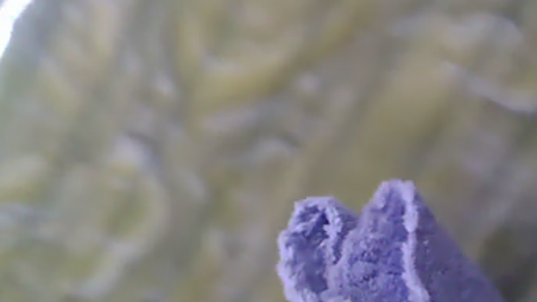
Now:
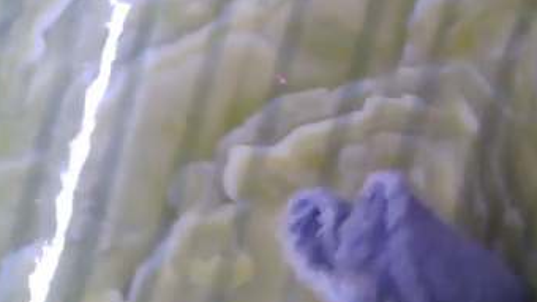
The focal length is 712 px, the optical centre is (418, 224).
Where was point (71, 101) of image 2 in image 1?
out of view
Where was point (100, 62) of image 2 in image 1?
out of view
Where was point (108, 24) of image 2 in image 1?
out of view
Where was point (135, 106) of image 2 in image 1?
out of view
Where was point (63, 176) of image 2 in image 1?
out of view
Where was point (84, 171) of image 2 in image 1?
out of view
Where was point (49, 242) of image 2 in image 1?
out of view
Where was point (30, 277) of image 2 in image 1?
out of view
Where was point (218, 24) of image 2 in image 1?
out of view
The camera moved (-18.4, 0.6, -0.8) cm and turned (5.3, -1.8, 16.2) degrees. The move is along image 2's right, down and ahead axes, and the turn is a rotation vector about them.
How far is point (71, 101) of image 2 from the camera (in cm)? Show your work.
Same point in image 1: out of view, so can't triangulate
Depth by eye ≈ 40.9 cm
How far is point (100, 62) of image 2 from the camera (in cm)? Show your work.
Same point in image 1: out of view, so can't triangulate
Depth by eye ≈ 40.6 cm
